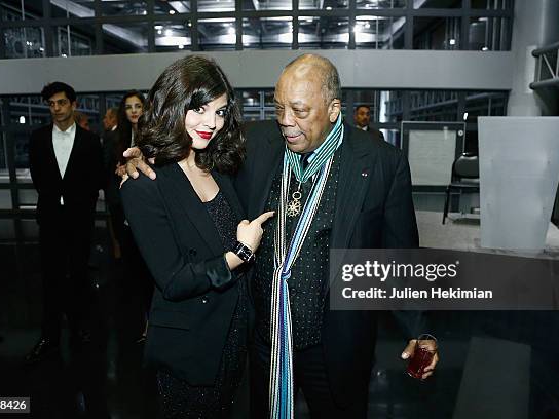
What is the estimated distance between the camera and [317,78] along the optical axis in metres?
1.36

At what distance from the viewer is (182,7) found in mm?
12297

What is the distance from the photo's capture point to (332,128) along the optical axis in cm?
148

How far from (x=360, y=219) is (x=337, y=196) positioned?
10 cm

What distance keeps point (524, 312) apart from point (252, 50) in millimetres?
5820

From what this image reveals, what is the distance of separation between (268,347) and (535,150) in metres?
3.28

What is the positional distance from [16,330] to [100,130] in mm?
5453

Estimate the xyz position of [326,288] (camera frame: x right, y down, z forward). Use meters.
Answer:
(0.15, 0.25, 1.40)

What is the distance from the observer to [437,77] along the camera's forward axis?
288 inches

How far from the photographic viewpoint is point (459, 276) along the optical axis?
4201mm

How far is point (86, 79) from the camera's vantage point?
25.6 ft

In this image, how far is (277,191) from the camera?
1478 millimetres

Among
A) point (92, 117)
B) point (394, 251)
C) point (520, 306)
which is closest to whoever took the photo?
point (394, 251)

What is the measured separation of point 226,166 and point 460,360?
93.3 inches

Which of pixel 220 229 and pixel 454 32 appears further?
pixel 454 32

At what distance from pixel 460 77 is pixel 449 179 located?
170cm

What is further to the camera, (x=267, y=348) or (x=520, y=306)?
(x=520, y=306)

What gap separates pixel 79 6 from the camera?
36.9 feet

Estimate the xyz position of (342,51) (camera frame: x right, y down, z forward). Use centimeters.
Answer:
(106, -265, 732)

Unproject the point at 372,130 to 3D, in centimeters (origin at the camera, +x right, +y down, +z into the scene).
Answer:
(134, -113, 627)

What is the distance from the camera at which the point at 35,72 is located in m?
7.87

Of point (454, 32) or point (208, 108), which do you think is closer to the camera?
point (208, 108)

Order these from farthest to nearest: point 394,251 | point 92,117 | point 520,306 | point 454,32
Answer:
point 92,117 > point 454,32 > point 520,306 > point 394,251
